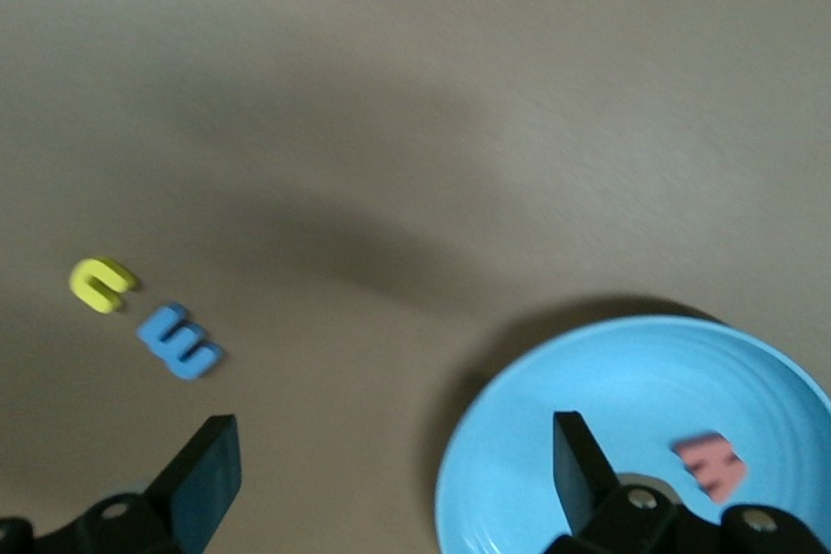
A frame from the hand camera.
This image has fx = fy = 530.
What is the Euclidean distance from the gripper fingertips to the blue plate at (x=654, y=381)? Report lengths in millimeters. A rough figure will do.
Distance from the claw tips to the blue plate is estimated at 154 millimetres.
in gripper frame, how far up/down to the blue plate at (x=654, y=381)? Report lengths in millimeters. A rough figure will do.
In the gripper frame, the vertical correction needed to align with the blue plate at (x=654, y=381) is 27 millimetres down.
